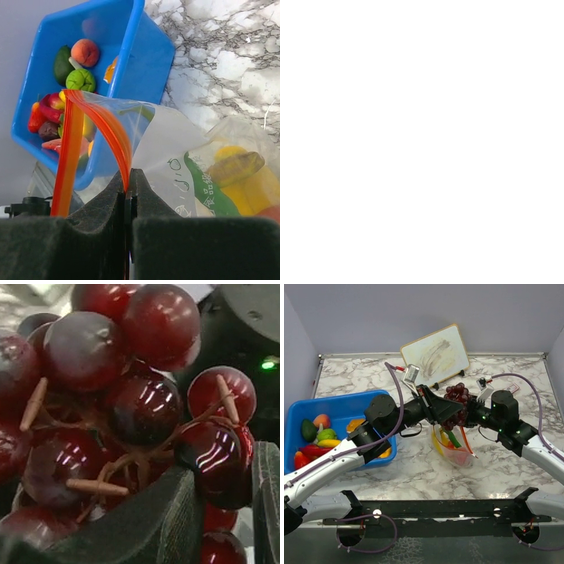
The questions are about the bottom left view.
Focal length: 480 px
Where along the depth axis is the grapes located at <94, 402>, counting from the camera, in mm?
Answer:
It's 144 mm away.
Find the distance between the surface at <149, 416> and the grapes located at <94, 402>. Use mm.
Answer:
It's about 18 mm.
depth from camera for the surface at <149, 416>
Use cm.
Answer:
Approximately 13.4 cm.
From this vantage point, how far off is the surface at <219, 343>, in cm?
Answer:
I'd estimate 22.3 cm.
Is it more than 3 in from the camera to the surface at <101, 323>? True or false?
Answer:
true
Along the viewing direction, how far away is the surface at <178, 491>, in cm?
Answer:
It's about 10.2 cm away.
